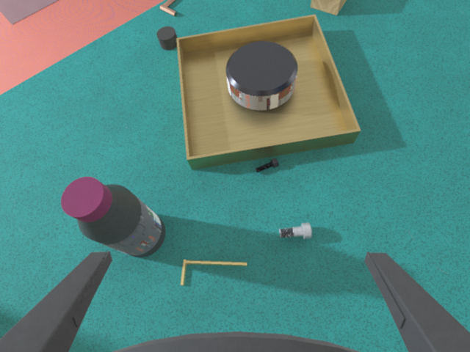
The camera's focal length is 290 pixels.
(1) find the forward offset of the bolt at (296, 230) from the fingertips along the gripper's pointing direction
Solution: 0.14 m.
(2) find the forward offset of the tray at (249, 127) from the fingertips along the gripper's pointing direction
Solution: 0.25 m.
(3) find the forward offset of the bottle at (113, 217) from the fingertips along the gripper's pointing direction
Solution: 0.09 m.
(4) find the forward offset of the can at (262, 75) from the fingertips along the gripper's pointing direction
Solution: 0.27 m.
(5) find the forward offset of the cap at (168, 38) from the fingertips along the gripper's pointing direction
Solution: 0.36 m.
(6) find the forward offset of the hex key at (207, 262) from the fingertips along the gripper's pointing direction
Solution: 0.13 m.
